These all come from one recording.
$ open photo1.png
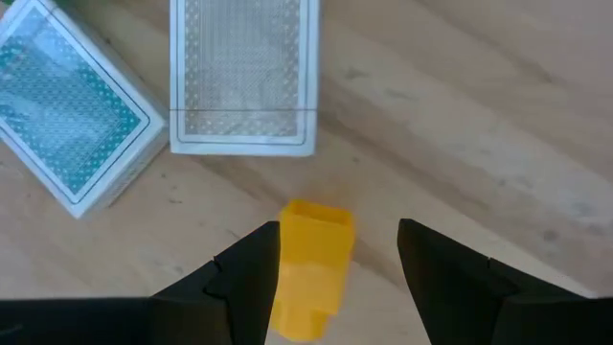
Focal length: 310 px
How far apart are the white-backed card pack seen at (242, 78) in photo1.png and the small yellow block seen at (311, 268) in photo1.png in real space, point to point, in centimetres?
8.6 cm
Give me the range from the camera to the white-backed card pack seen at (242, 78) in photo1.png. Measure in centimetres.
13.4 cm
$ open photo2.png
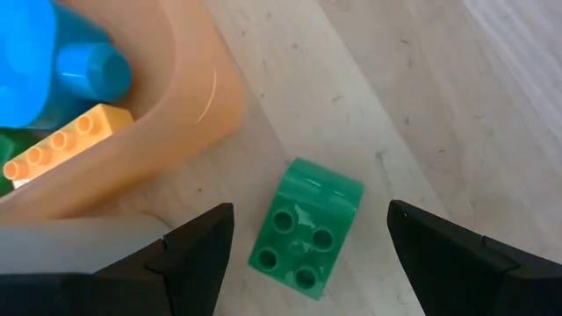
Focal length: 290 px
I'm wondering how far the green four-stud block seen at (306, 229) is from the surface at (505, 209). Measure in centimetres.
7.7 cm
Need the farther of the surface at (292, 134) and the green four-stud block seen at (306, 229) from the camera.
the surface at (292, 134)
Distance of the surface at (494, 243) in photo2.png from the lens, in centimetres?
6.9 cm
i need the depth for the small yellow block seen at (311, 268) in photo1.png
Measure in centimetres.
12.6 cm
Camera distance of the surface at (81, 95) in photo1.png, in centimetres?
14.2 cm
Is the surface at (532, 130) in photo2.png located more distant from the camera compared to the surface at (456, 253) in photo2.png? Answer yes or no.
yes
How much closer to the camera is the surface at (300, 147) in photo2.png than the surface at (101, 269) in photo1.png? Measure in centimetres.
4.8 cm
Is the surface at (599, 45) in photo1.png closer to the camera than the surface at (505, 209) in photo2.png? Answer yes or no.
no
